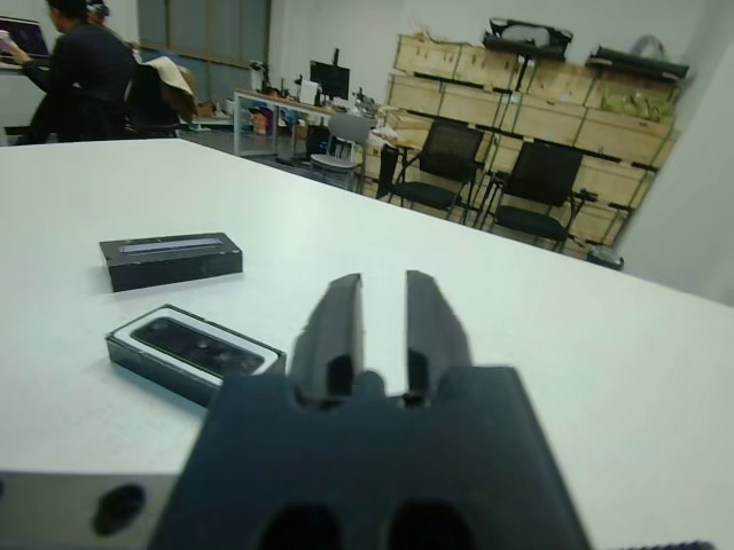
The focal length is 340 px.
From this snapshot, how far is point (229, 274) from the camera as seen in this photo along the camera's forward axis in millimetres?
365

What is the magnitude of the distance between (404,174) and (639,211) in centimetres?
179.8

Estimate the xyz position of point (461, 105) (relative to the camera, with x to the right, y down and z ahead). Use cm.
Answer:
(72.3, -164.8, 297.5)

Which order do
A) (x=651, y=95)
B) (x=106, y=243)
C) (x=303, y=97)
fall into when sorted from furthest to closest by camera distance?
(x=303, y=97) > (x=651, y=95) > (x=106, y=243)

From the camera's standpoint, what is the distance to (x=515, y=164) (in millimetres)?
2512

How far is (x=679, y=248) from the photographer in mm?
2119

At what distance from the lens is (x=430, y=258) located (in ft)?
1.686

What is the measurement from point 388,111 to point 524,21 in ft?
4.326

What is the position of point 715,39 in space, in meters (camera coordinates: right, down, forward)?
(2.218, -1.683, 2.095)

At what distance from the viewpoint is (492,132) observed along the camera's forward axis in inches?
112.17

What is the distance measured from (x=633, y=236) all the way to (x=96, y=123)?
3.542 m

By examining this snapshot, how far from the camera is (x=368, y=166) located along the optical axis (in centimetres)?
300.6

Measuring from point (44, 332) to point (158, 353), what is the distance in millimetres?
104

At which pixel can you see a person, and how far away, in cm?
(80, 73), 165.3 cm

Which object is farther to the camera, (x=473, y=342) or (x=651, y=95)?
(x=651, y=95)

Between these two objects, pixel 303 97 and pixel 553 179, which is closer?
pixel 553 179

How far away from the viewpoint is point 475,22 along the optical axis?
287.5 cm

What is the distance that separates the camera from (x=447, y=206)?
2.503 meters
